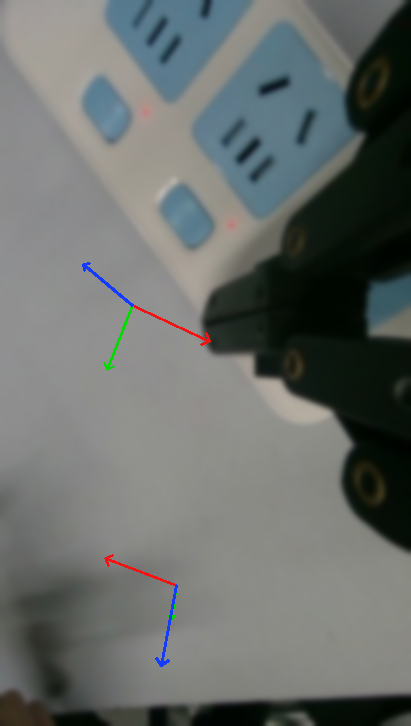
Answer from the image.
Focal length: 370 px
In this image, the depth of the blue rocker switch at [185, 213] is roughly 11 cm.
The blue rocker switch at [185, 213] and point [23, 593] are 28 cm apart.
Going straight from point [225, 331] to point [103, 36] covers 10 cm.
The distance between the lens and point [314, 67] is 9 cm.
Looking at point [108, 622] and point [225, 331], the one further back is point [108, 622].
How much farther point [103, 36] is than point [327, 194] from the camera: 5 cm.
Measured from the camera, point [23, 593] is 26 cm away.
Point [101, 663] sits 24 cm from the camera.
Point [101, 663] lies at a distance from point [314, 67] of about 32 cm.
